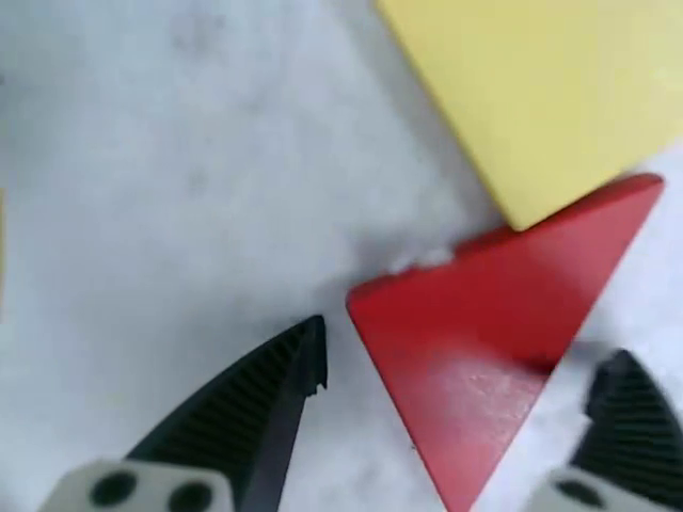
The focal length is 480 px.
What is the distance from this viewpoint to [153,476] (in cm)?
7.4

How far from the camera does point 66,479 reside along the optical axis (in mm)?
73

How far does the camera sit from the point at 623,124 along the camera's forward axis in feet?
0.344

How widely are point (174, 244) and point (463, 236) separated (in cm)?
7.7

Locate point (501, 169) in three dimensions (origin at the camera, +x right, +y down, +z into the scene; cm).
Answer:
(3.7, -1.8, 10.9)

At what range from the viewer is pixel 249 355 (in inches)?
4.34

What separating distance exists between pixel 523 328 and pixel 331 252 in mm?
54

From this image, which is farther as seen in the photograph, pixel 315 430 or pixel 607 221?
pixel 315 430

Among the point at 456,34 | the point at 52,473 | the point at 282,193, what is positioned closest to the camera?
the point at 456,34

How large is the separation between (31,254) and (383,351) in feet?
0.330

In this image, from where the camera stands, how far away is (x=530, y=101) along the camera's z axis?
0.344ft

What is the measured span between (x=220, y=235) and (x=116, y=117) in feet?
0.126

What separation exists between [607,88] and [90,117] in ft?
0.394

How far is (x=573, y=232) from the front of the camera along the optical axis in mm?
117

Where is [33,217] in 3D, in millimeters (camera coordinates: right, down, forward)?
(-81, -8, 130)

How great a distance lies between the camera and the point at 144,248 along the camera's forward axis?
0.429 feet

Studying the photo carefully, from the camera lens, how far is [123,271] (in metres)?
0.134

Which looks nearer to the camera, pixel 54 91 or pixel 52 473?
pixel 54 91

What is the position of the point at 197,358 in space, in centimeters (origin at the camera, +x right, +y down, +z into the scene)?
(-4.1, 3.3, 14.5)

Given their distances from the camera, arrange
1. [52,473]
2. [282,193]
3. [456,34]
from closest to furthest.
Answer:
1. [456,34]
2. [282,193]
3. [52,473]

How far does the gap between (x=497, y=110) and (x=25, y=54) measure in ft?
0.367

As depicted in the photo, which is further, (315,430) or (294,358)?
(315,430)

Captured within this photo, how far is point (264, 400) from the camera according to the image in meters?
0.097
